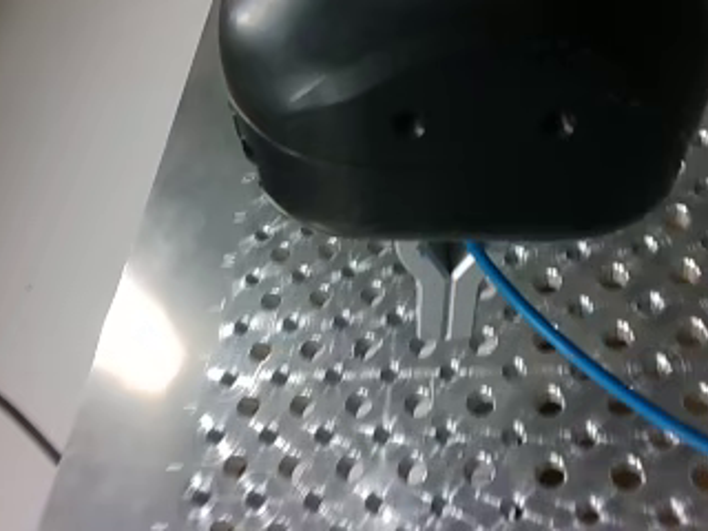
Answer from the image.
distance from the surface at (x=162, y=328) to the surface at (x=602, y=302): 164 mm
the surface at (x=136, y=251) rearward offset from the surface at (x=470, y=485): 101 mm
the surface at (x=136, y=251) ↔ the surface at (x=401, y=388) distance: 140 mm
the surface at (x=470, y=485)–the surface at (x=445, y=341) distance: 47 mm
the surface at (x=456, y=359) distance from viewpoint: 214 mm
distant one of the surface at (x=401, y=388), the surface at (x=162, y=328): The surface at (x=162, y=328)
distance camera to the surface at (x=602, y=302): 206 mm
